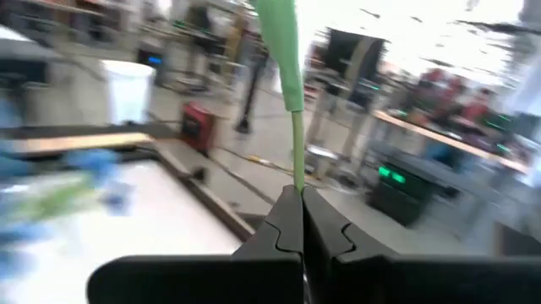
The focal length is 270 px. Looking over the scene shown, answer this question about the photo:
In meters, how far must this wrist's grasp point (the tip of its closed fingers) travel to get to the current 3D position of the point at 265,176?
2.648

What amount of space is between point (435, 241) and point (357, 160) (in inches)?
43.81

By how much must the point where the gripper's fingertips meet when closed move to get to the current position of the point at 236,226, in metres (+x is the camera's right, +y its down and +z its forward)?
(-0.088, 0.130, 0.446)

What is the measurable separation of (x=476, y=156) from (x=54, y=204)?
309.1 centimetres

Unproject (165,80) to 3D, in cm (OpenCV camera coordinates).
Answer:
(-194.7, -130.0, 487.1)

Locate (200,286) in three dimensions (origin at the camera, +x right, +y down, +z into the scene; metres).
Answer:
(-0.010, 0.017, 0.035)

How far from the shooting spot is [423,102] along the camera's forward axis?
2790 millimetres

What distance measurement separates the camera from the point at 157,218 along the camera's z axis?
534mm

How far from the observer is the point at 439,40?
3.461 metres

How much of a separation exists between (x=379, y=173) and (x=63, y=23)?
5603 millimetres

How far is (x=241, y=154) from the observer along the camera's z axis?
10.160 ft

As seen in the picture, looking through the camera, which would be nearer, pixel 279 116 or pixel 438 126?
pixel 438 126

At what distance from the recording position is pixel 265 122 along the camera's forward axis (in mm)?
4416

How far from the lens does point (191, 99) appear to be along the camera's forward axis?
4.515 m

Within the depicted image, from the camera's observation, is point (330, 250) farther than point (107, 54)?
No

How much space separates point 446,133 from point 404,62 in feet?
5.266

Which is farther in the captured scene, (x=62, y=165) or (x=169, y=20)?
(x=169, y=20)

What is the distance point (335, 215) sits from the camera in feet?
0.256

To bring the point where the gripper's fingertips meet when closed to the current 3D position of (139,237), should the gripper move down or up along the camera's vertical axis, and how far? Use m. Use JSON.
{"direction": "down", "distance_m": 0.129}

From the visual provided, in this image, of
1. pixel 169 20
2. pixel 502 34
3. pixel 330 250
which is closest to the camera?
pixel 330 250

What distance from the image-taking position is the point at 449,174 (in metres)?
2.434

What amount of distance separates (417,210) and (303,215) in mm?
2703

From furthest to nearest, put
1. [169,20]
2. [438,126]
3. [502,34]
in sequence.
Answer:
[169,20], [502,34], [438,126]

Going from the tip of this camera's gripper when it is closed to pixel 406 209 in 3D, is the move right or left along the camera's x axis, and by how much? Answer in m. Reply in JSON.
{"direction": "right", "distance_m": 1.188}

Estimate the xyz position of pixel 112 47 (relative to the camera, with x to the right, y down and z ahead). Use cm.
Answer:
(-310.0, -203.1, 520.8)

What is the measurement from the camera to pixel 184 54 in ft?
15.975

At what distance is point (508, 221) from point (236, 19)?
4.820m
